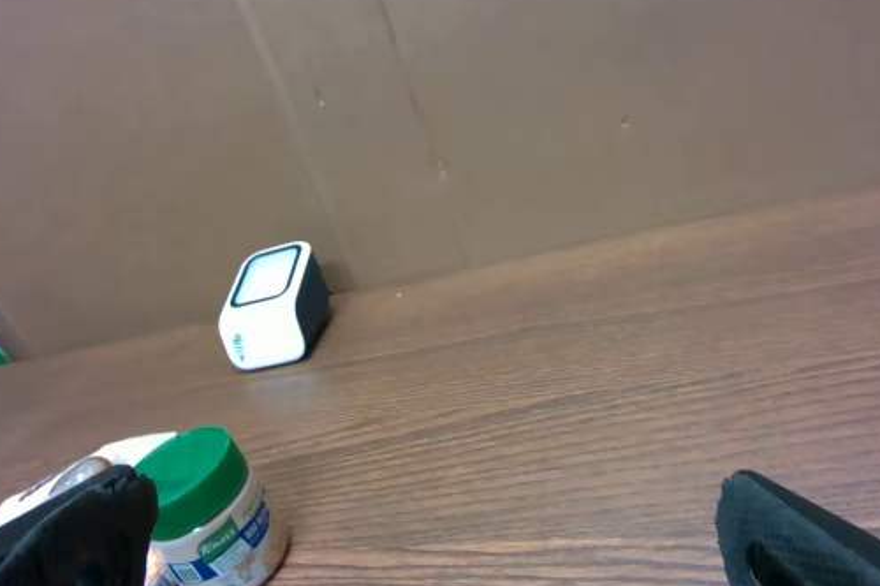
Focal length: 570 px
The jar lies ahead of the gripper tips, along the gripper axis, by 15.0 cm.
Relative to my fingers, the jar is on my left.
